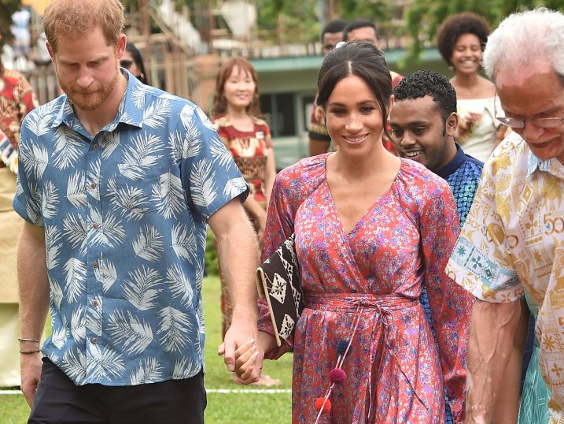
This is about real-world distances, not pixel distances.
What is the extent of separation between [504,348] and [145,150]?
1.41 metres

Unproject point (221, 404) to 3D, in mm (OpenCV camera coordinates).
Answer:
(-421, 1339, 8055)

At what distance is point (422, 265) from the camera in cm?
445

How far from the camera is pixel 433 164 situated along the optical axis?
525 cm

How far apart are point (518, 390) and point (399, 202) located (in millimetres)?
871

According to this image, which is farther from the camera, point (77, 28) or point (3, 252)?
point (3, 252)

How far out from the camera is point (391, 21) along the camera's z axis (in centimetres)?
2918

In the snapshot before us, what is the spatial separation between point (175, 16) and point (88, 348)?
22793mm

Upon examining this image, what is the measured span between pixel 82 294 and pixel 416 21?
21.4 metres

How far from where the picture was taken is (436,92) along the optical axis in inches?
214

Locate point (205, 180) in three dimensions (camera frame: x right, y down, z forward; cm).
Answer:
(-27, -11, 408)

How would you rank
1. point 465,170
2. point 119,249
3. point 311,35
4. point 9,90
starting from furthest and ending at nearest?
point 311,35, point 9,90, point 465,170, point 119,249

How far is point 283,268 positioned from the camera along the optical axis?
14.1 ft

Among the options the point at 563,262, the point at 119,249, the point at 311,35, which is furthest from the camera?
the point at 311,35

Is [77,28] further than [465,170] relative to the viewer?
No

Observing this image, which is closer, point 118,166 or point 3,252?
point 118,166

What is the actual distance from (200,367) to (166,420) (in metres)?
0.22

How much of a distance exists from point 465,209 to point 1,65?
4464 millimetres

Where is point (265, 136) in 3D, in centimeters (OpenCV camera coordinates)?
(-13, -59, 902)

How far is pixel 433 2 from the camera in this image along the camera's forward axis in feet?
79.8

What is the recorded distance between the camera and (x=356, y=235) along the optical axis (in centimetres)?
430

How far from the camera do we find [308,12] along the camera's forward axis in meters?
39.9

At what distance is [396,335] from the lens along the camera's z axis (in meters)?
4.28
